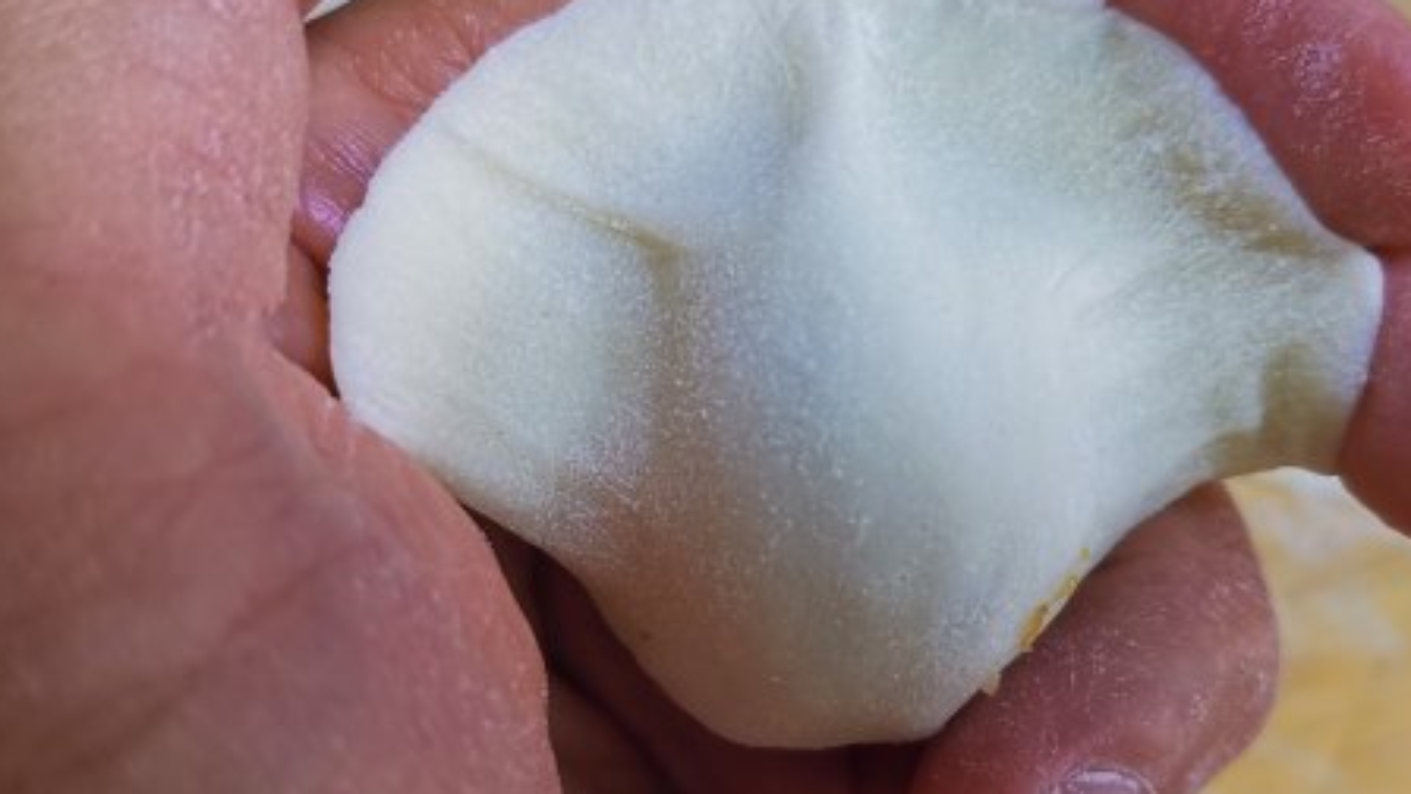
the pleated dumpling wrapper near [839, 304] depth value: 9.2 inches
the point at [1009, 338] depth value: 9.4 inches
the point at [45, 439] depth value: 8.0 inches
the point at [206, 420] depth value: 8.2 inches
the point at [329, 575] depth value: 8.3 inches
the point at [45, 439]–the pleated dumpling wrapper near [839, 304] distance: 2.3 inches
